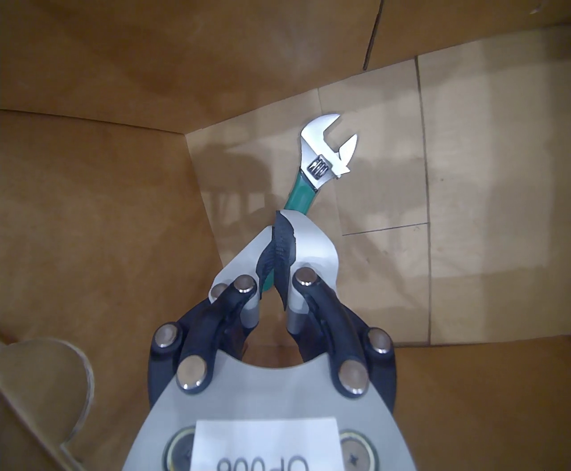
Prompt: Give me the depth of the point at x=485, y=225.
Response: 0.141 m

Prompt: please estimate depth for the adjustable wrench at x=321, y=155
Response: 0.147 m

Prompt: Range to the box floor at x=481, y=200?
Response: 0.137 m

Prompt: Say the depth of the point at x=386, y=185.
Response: 0.154 m

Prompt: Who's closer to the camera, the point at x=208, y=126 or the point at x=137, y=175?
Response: the point at x=137, y=175

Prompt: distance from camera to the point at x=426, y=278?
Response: 0.164 m

